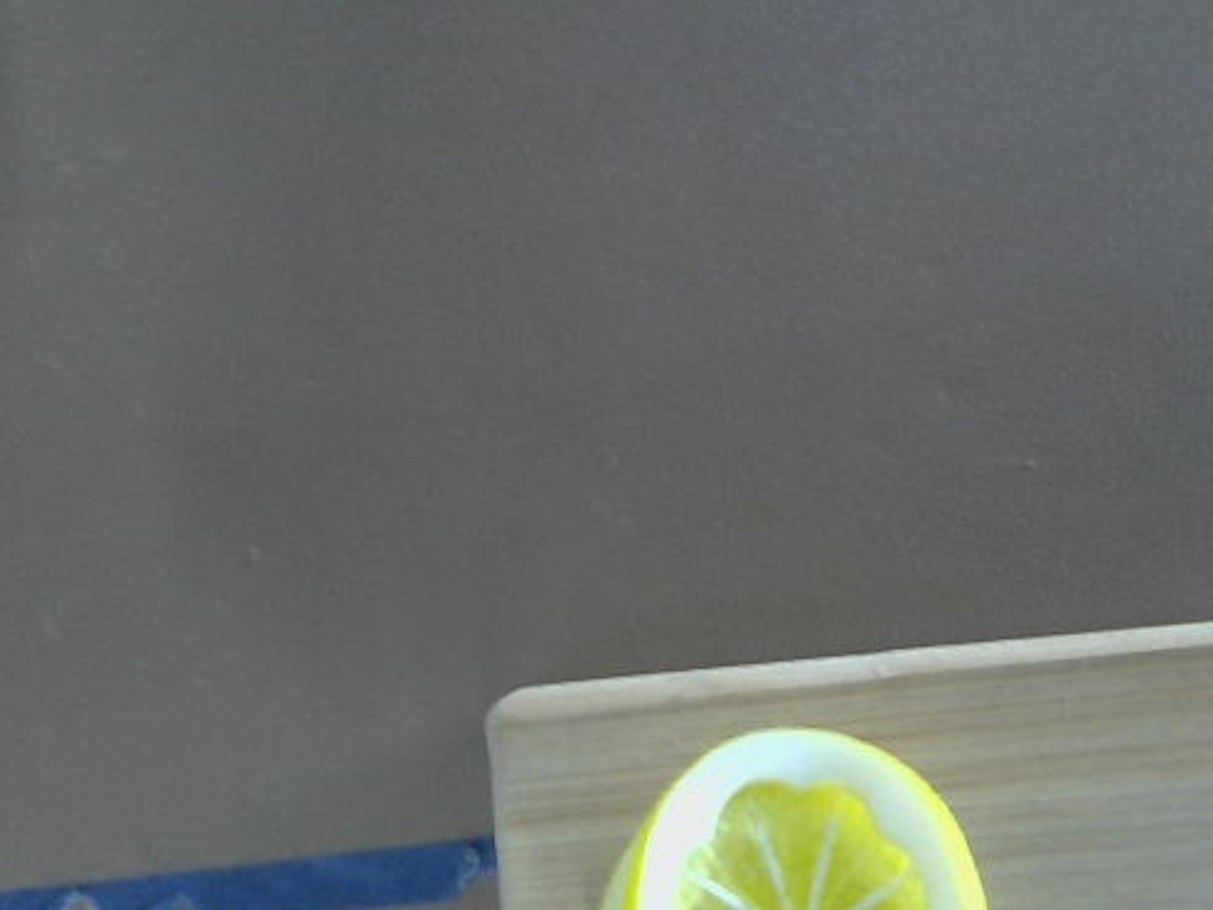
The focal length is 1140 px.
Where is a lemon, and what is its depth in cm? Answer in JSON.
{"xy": [800, 852], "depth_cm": 14.1}
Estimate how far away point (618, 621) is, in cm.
20.5
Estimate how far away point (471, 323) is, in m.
0.216
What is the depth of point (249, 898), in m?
0.206
